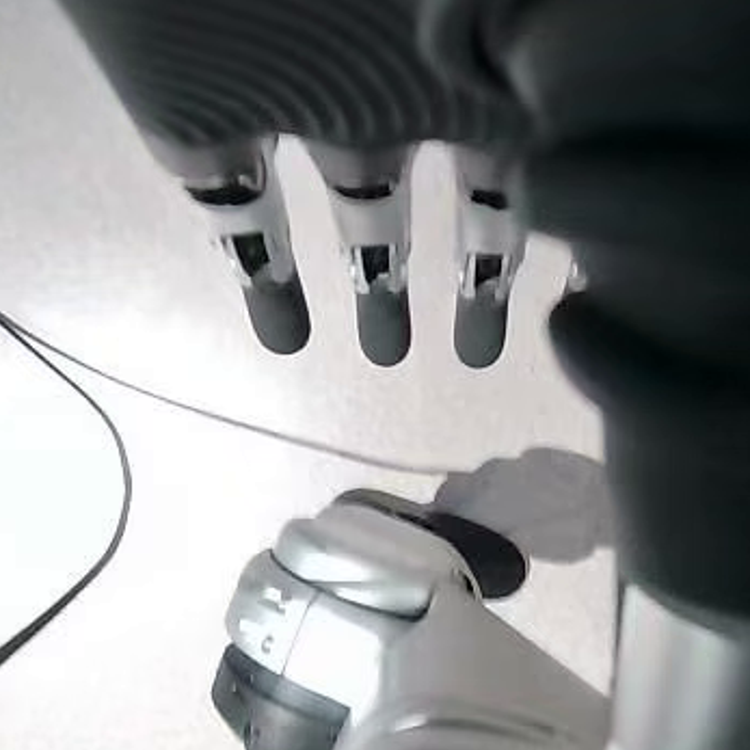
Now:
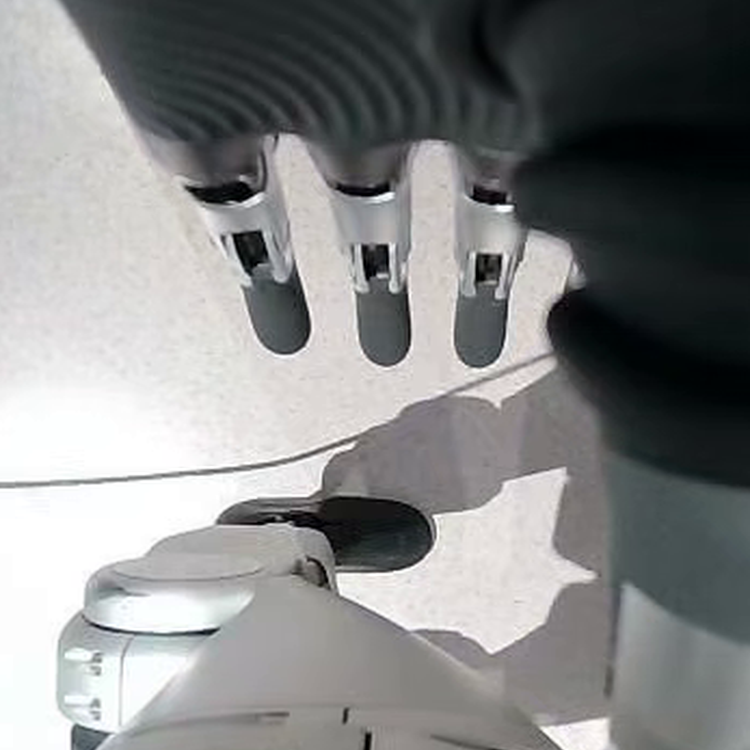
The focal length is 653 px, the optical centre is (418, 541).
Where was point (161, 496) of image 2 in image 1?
[291, 456]
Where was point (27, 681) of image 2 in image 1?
[109, 582]
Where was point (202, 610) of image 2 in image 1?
[380, 589]
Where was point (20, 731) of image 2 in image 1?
[87, 625]
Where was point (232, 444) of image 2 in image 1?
[371, 432]
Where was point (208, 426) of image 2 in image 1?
[356, 409]
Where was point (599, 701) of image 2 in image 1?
out of view
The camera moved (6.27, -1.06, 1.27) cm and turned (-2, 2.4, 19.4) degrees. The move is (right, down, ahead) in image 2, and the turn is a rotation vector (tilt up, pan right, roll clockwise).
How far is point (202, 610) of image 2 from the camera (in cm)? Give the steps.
Same point in image 1: (380, 589)
Lens distortion: small
With the camera's turn undone = (380, 589) rotated by (2, -2.4, -19.4) degrees = (367, 581)
Disparity in x = 367 - 202 = 165 px
Pixels from centre = 367 - 418 = -51 px
Depth = (focal length * move right - pixels from centre * move ahead) / disparity = (653 * 6.27 - (-51) * 1.27) / 165 = (4094.31 - (-64.77)) / 165 = 4159.08 / 165 = 25.2 cm
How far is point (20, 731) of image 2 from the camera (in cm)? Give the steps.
Same point in image 1: (87, 625)
Lens distortion: too large to triangulate
Estimated depth ≈ 59.7 cm
